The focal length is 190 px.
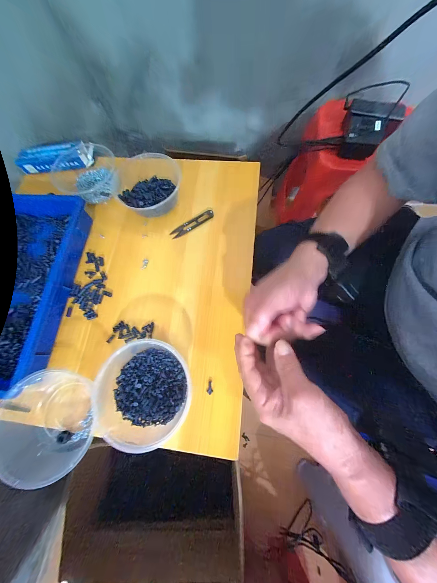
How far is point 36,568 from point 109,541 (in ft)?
1.364

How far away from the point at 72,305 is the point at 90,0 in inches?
26.12

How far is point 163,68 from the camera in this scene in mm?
543

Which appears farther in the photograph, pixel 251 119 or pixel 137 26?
pixel 251 119

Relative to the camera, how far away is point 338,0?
1.281 ft

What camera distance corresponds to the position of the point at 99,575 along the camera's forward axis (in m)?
0.492

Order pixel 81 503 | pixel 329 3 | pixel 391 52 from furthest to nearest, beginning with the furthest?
pixel 81 503 > pixel 391 52 > pixel 329 3

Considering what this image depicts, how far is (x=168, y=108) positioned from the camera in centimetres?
67.5

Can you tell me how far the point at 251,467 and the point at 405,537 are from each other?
0.740 metres

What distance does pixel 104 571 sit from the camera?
1.640ft

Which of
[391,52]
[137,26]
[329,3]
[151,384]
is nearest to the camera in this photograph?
[151,384]

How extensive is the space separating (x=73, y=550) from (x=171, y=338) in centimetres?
69.5

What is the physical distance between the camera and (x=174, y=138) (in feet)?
2.590

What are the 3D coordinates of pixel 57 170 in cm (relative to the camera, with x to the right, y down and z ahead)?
(-38.8, -29.1, 46.5)

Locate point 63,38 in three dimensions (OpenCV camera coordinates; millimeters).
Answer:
(-411, -671, 512)

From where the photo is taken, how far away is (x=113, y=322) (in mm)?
366

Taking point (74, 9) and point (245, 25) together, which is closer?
point (245, 25)

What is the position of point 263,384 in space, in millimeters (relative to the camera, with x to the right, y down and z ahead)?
(49, 102, 212)

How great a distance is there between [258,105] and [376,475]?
0.924 meters

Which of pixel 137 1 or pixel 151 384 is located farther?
pixel 137 1

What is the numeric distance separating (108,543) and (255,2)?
4.347 ft

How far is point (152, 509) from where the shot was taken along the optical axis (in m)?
0.664

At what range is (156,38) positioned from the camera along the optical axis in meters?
0.465
